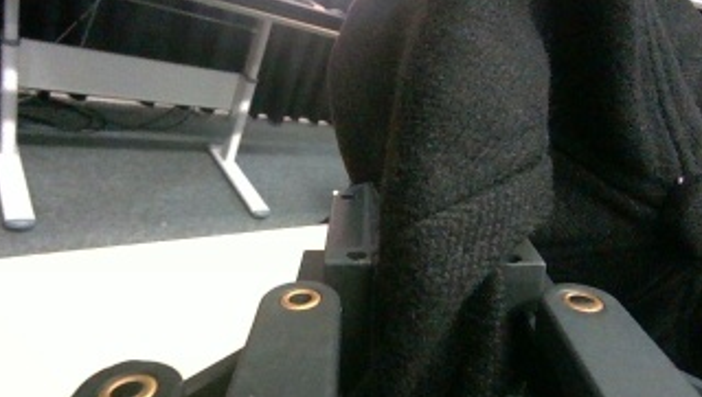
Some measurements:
Input: From this vantage point, how far off is point [518, 264]? A rough figure will do. Don't use digits.
Output: eight centimetres
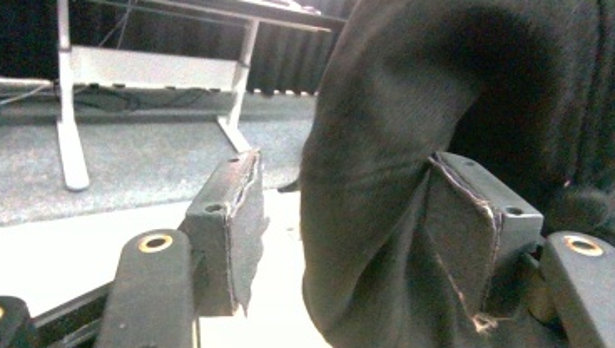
Input: From this vantage point, how far off is point [24, 211]? A rough figure will do. Don't use digits.
Output: one hundred fifteen centimetres
